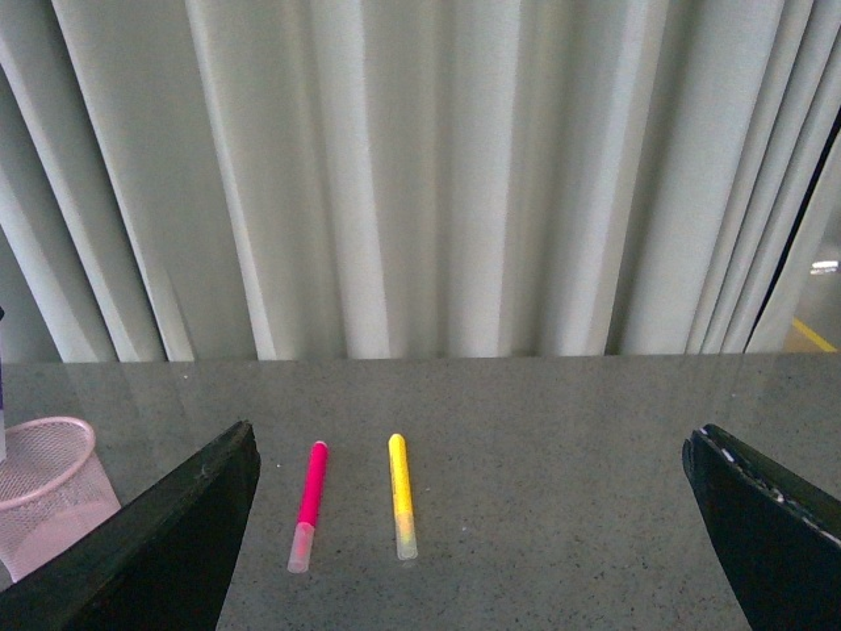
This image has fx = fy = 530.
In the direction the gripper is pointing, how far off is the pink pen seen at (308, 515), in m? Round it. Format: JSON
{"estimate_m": 0.22}
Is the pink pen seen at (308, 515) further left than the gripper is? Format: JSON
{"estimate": true}
